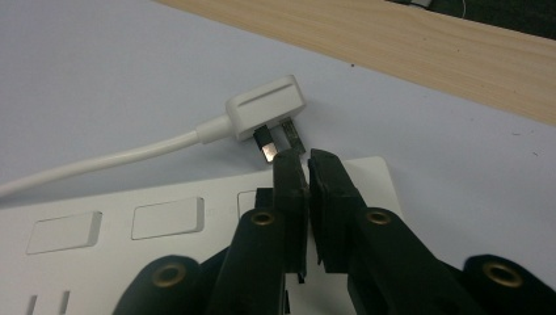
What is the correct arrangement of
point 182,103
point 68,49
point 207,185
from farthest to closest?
point 68,49
point 182,103
point 207,185

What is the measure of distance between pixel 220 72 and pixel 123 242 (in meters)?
0.118

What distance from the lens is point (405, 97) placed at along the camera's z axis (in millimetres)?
162

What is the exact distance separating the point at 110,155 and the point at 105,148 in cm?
3.9

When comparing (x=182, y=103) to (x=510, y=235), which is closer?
(x=510, y=235)

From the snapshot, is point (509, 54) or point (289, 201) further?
point (509, 54)

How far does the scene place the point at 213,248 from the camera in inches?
4.26

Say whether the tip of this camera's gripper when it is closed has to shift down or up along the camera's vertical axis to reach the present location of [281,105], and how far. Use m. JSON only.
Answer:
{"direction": "up", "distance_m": 0.030}

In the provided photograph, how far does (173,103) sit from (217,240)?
105 millimetres

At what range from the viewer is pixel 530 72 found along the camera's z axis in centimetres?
18.7

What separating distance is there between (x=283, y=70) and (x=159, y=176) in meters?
0.099

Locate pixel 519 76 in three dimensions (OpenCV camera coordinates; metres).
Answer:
(0.160, -0.053, 0.187)

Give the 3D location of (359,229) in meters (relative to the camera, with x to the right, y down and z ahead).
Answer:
(0.020, 0.017, 0.068)

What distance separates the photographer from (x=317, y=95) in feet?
0.556

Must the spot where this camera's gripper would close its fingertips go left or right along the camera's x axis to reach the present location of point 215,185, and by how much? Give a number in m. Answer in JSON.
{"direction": "left", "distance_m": 0.035}

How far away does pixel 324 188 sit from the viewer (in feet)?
0.254

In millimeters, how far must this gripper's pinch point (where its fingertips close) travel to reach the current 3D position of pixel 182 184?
51

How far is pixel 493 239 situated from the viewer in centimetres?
12.2

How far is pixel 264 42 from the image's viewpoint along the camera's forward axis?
0.197m

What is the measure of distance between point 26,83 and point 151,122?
0.111 m

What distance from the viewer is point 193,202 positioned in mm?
117

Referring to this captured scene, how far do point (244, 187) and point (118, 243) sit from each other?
0.055 metres

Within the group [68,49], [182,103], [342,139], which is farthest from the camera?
[68,49]

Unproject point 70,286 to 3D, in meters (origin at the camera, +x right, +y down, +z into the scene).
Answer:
(-0.079, 0.049, 0.107)

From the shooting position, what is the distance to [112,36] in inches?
8.60

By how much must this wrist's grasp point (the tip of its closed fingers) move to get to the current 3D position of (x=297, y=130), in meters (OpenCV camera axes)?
(0.002, -0.021, 0.047)

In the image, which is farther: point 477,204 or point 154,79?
point 154,79
